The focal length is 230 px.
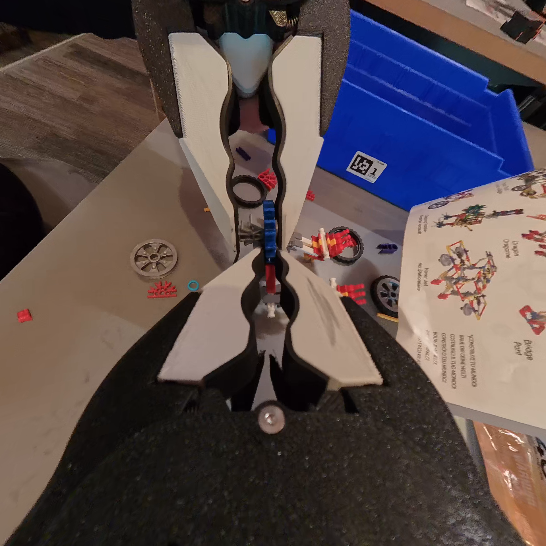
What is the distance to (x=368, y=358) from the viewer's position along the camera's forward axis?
0.070m

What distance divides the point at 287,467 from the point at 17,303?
0.755 ft

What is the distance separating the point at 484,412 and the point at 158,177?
0.312 m

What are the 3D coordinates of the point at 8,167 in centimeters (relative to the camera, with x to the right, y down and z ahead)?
(-41.2, -16.4, 35.7)

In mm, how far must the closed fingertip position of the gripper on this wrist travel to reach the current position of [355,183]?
226

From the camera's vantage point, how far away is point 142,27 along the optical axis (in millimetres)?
98

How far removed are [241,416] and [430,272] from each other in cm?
14.8

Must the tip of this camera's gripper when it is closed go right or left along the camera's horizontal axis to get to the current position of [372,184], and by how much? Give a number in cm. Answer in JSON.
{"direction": "right", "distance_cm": 13.3}

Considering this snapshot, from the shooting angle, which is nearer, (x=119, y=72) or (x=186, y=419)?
(x=186, y=419)

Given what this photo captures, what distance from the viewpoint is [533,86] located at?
0.542 metres

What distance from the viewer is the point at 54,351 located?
0.533ft

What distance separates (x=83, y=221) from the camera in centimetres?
21.0

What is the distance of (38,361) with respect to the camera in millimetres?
158

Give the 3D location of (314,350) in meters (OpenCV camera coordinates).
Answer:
(0.013, 0.024, 0.072)

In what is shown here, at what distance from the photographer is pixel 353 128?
0.842 feet

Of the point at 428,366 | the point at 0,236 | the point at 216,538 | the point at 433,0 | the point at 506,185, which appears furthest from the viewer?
the point at 433,0

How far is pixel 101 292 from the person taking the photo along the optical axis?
18.7 cm

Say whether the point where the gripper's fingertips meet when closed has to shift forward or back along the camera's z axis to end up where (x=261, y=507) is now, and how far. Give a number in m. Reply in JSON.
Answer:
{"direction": "back", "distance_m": 0.113}

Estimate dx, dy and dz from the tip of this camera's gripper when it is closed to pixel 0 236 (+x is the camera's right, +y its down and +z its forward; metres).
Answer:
(-0.314, -0.027, 0.111)

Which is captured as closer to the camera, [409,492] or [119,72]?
[409,492]

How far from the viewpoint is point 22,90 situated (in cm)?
126.1

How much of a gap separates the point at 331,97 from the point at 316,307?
10.5 centimetres

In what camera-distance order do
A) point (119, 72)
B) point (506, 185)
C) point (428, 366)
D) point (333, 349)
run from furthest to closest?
point (119, 72), point (506, 185), point (428, 366), point (333, 349)

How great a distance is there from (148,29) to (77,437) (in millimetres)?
150

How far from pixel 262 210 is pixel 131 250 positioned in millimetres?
138

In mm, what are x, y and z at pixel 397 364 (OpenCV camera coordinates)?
(37, 27, 68)

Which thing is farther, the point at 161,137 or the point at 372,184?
the point at 372,184
